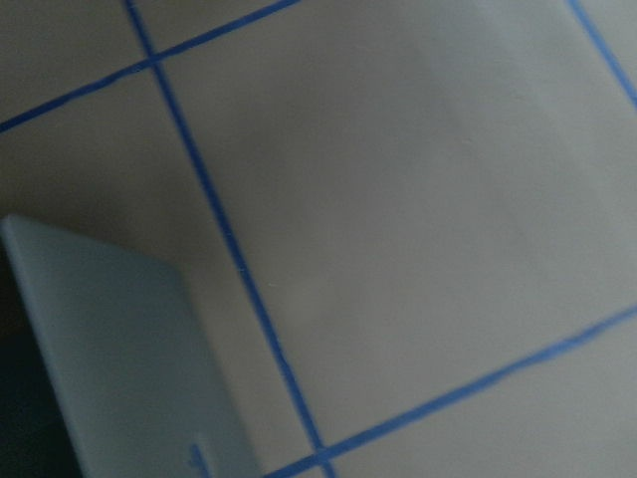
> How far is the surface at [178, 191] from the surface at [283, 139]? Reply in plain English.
Estimated: 0.110 m.
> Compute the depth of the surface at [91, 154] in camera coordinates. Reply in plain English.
0.450 m from the camera.
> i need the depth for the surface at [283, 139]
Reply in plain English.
Depth: 0.439 m.
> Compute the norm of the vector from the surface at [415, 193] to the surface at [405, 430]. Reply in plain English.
roughly 0.201 m
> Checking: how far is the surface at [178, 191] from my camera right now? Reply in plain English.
About 0.434 m.
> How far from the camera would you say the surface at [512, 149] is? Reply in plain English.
Estimated at 0.420 m.
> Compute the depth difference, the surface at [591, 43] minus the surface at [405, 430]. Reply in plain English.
I'd say 0.066 m.
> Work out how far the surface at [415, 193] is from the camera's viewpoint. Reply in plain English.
Its depth is about 0.417 m.
